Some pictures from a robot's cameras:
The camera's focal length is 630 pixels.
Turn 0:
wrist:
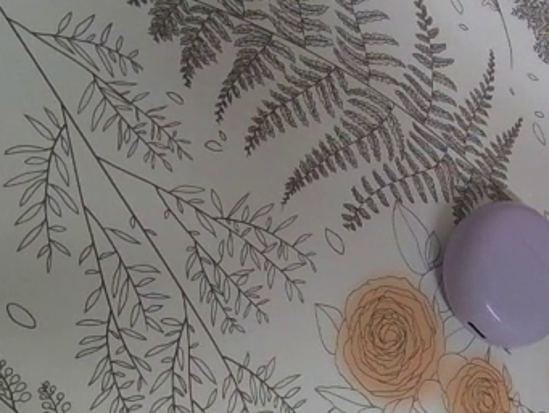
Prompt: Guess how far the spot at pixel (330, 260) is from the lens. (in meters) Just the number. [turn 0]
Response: 0.193

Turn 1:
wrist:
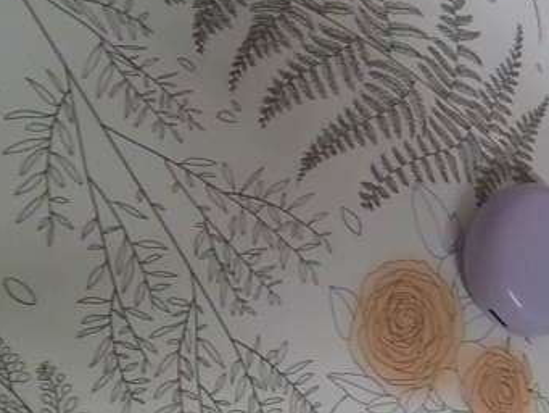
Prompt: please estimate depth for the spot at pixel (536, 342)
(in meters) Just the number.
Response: 0.206

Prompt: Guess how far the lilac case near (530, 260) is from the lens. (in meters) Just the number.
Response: 0.184

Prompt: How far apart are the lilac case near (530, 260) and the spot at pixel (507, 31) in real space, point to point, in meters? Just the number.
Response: 0.091

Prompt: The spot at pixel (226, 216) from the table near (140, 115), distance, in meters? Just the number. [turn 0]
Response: 0.036

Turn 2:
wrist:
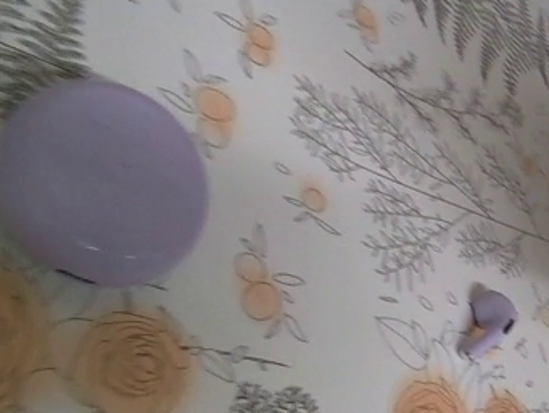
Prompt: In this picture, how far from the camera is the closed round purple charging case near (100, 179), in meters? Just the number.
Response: 0.142

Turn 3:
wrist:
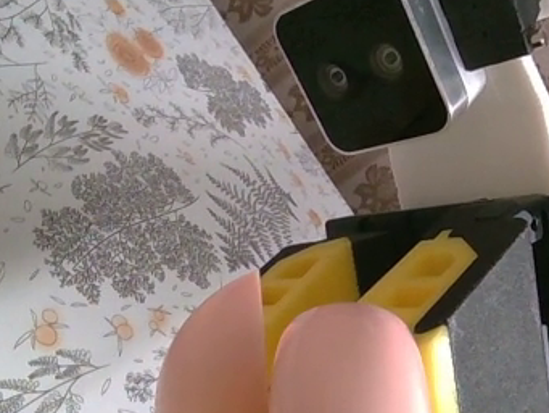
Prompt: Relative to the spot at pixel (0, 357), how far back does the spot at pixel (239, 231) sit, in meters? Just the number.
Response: 0.207

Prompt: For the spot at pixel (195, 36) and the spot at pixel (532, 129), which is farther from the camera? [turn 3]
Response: spot at pixel (195, 36)

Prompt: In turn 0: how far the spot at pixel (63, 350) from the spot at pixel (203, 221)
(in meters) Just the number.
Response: 0.050

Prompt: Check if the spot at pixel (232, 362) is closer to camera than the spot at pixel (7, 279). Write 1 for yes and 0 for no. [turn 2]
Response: 0

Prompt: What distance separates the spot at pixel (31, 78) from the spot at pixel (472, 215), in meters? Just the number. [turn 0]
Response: 0.137

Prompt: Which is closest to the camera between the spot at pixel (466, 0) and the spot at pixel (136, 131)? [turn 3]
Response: spot at pixel (466, 0)

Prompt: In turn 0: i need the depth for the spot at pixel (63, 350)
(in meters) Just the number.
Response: 0.157

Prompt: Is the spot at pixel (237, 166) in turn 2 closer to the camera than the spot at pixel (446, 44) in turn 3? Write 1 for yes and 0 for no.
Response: 0

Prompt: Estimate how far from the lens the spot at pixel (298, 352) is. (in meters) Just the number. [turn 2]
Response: 0.181

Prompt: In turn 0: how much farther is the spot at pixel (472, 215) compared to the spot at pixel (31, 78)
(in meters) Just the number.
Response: 0.035

